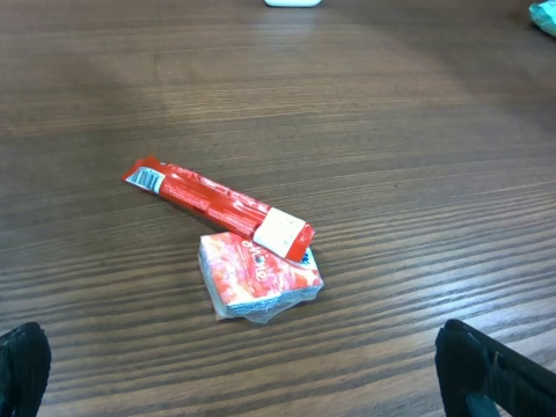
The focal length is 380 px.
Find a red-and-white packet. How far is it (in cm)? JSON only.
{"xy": [262, 224], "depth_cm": 25.1}
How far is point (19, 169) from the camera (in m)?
0.283
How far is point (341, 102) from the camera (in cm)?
39.4
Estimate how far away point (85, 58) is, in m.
0.362
